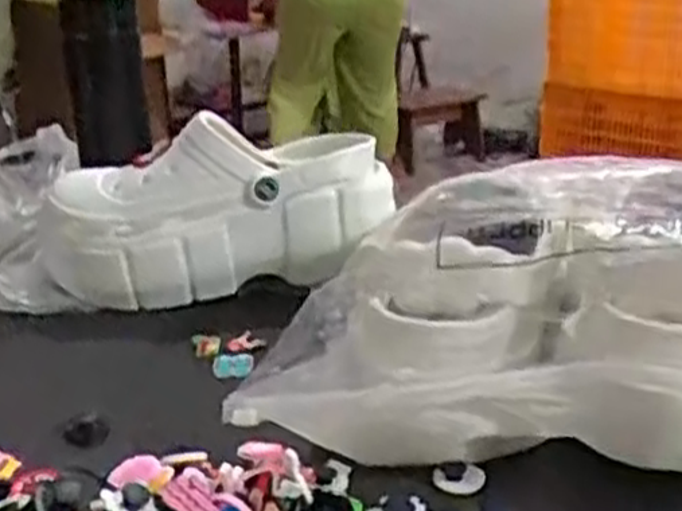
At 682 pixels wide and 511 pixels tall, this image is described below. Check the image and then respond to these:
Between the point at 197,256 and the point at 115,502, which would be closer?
the point at 115,502

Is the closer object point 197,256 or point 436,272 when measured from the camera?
point 436,272

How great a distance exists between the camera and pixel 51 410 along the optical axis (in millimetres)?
531

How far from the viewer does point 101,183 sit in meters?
0.67

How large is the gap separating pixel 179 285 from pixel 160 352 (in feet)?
0.24

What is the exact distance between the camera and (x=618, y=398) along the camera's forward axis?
43.0cm

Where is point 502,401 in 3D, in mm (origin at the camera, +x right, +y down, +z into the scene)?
(73, 66, 442)

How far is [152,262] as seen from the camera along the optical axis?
65.2 cm

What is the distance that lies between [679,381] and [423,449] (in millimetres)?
118

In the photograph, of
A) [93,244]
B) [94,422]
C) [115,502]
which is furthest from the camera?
[93,244]

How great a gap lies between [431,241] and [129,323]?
10.50 inches

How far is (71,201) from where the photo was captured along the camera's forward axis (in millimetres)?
657

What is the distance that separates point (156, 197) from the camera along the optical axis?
25.43 inches

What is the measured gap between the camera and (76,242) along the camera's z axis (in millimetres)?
647

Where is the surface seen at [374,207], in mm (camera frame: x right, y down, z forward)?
(23, -33, 678)

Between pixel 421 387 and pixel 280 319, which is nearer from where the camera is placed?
pixel 421 387

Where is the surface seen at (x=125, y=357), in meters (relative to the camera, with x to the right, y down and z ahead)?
(-0.130, 0.062, 0.589)

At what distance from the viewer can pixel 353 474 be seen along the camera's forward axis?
1.533ft

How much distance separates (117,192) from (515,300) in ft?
1.00

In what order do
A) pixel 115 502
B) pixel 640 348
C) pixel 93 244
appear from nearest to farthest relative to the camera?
pixel 115 502
pixel 640 348
pixel 93 244

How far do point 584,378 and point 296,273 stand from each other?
276 millimetres

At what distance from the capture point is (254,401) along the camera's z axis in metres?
0.46

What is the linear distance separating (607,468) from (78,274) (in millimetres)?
379
